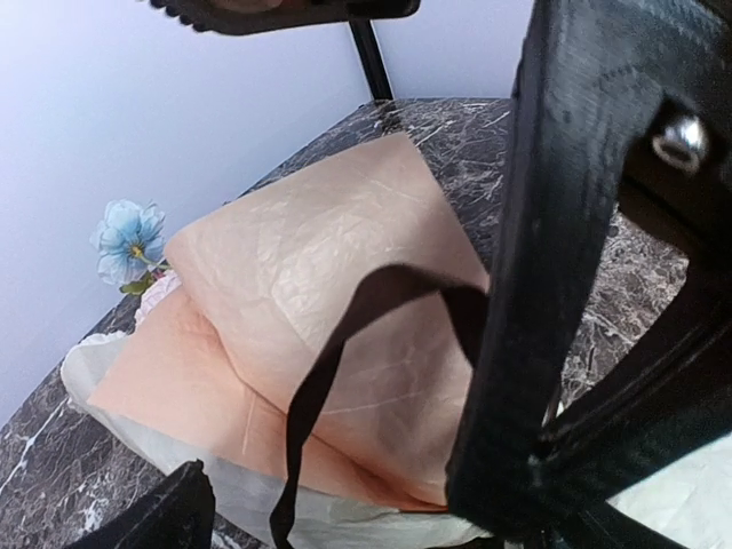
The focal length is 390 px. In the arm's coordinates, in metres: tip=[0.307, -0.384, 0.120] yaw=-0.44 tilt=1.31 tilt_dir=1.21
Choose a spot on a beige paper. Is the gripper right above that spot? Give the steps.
Beige paper: pixel (270, 268)
Spot straight below the gripper: (405, 526)
Gap right in the picture ≈ -0.023 m
Gap up in the picture ≈ 0.065 m
Picture right, in the arm's axes = (cos(yaw), sin(yaw)) = (cos(-0.44), sin(-0.44)) = (0.905, -0.426)
Picture up, in the arm's axes = (-sin(yaw), cos(yaw)) = (0.426, 0.905)
Move = gap right * picture right + gap up * picture up = -0.023 * (0.905, -0.426) + 0.065 * (0.426, 0.905) = (0.007, 0.069) m
Target = tip + move = (0.307, -0.384) + (0.007, 0.069) = (0.314, -0.315) m
Length of the move = sqrt(0.007^2 + 0.069^2) = 0.069 m
Lined up (within 0.02 m)? 0.069 >= 0.02, so no
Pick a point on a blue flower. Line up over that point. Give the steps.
Blue flower: pixel (128, 240)
Spot straight below the gripper: (405, 526)
Gap right in the picture ≈ -0.175 m
Gap up in the picture ≈ 0.179 m
Picture right, in the arm's axes = (cos(yaw), sin(yaw)) = (cos(-0.44), sin(-0.44)) = (0.905, -0.426)
Picture up, in the arm's axes = (-sin(yaw), cos(yaw)) = (0.426, 0.905)
Move = gap right * picture right + gap up * picture up = -0.175 * (0.905, -0.426) + 0.179 * (0.426, 0.905) = (-0.082, 0.237) m
Target = tip + move = (0.307, -0.384) + (-0.082, 0.237) = (0.225, -0.147) m
Length of the move = sqrt((-0.082)^2 + 0.237^2) = 0.251 m
Lined up before the move (within 0.02 m)? 0.251 >= 0.02, so no
